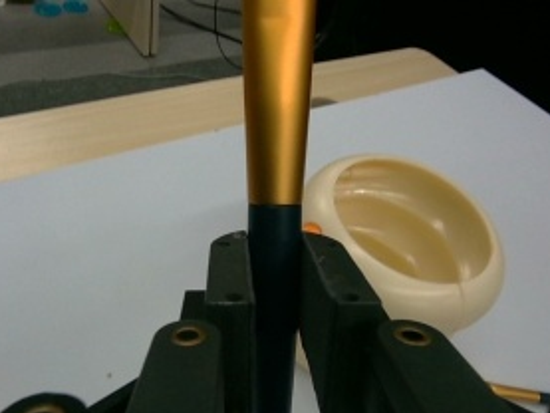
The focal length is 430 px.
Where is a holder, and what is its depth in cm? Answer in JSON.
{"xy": [402, 239], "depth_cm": 24.3}
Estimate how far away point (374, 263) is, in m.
0.179
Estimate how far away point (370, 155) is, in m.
0.225
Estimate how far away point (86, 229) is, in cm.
28.5
